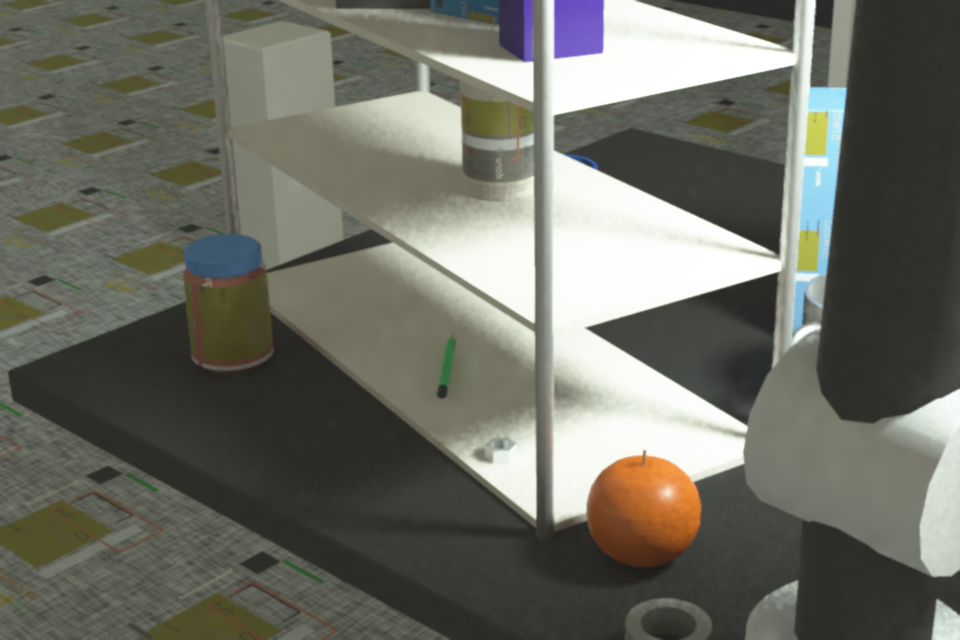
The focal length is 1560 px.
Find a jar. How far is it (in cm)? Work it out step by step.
Position in the image: (227, 303)
Opposite edges: (221, 234), (233, 373)
Apparent size = √((233 - 221)² + (373 - 234)²) = 140 px
Actual size ≈ 11.1 cm
Distance = focal length · actual size / apparent size = 1560 · 11.1 / 140 = 123.7 cm
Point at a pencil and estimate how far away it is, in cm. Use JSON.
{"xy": [446, 368], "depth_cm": 120.3}
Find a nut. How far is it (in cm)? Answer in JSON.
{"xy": [500, 450], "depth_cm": 107.9}
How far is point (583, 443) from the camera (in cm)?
110.6
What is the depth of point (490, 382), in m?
1.196
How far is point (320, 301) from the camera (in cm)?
134.2
